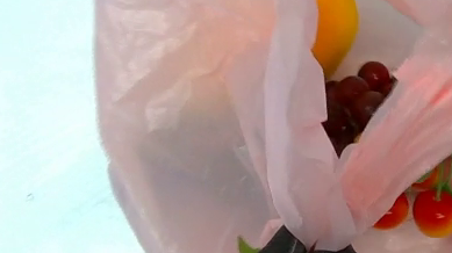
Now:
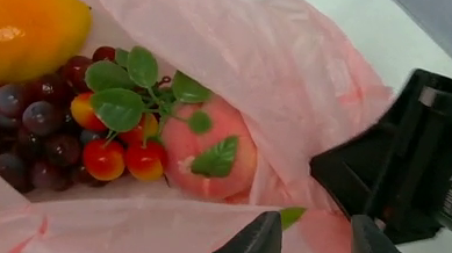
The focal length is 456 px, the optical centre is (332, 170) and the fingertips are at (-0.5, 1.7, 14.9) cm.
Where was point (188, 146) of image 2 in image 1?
out of view
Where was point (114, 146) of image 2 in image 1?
[403, 197]
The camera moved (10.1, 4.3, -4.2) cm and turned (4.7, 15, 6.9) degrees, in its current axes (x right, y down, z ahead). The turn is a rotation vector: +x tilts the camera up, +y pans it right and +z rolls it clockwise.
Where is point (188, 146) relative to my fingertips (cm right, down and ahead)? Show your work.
In image 1: out of view, so can't triangulate
Estimated depth ≈ 28.0 cm
Right of the camera = (x - centre x) * depth / focal length = (188 - 332) * 28.0 / 456 = -8.8 cm
Down from the camera = (y - centre y) * depth / focal length = (146 - 170) * 28.0 / 456 = -1.5 cm
From the fingertips = (right, down, depth) - fingertips = (-8.8, -1.5, 28.0) - (-0.5, 1.7, 14.9) = (-8.3, -3.2, 13.1) cm
Between the fingers? no
